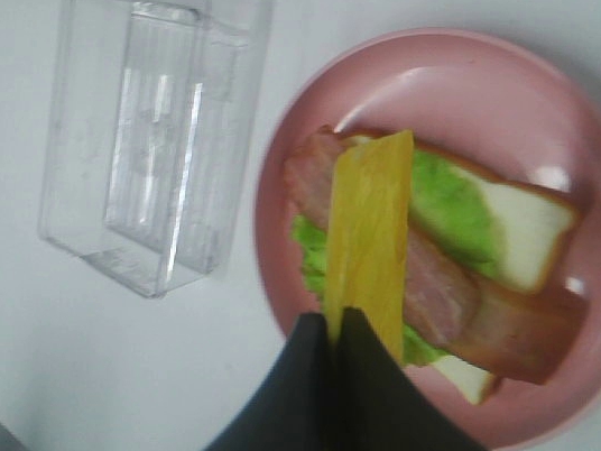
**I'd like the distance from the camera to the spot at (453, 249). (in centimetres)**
27.0 centimetres, roughly.

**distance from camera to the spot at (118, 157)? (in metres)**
It's about 0.442 metres away.

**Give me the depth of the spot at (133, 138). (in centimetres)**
I'd say 43.1 centimetres.

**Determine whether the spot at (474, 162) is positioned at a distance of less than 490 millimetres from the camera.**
yes

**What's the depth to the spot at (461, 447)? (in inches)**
Close to 2.8 inches.

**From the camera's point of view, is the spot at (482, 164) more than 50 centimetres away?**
no

